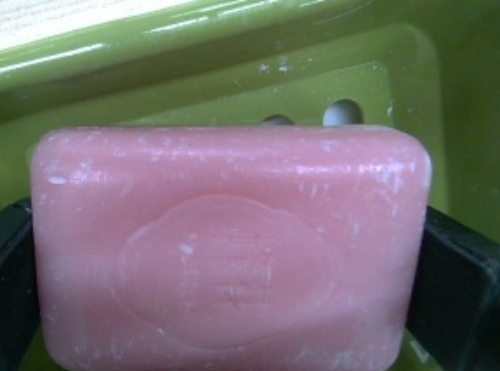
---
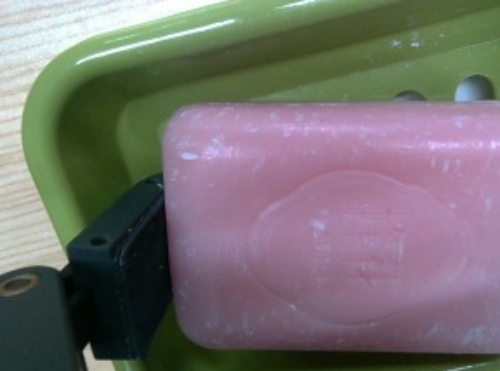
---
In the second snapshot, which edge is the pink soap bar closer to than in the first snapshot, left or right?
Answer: right
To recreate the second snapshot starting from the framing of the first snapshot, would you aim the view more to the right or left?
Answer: left
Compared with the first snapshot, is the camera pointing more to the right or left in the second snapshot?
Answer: left
